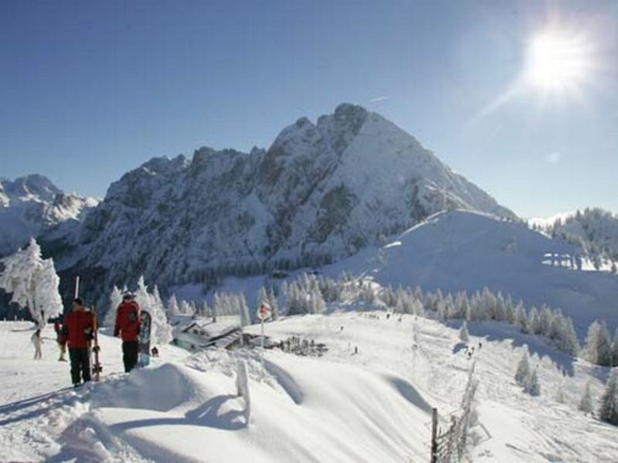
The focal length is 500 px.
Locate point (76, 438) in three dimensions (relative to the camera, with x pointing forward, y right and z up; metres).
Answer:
(10.50, -4.92, -4.40)

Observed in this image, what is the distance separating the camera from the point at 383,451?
56.6 ft

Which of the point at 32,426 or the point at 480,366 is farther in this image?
the point at 480,366

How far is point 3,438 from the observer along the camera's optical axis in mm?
10344

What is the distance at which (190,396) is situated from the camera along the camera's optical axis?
44.1ft

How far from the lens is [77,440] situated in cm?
1045

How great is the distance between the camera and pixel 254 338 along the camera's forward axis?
7094 cm

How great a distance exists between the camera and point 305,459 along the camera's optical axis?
1228 centimetres

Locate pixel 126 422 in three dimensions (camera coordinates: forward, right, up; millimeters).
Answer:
(11211, -4136, -4328)

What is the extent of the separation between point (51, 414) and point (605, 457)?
3653 centimetres

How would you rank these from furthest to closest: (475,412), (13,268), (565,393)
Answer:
(565,393), (13,268), (475,412)

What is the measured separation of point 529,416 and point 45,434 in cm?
4117

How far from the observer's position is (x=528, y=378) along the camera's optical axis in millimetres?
65938

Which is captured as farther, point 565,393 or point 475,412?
point 565,393

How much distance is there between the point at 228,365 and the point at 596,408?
222ft

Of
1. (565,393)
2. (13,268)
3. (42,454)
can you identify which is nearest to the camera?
(42,454)

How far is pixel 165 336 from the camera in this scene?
69.6 m

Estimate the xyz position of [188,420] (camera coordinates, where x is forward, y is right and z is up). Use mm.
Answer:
(12148, -2947, -4652)

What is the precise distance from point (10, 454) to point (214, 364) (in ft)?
30.2

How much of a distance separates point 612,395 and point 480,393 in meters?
18.8

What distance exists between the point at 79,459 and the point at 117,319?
6738mm

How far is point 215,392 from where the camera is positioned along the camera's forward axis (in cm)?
1388

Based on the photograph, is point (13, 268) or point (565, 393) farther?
point (565, 393)
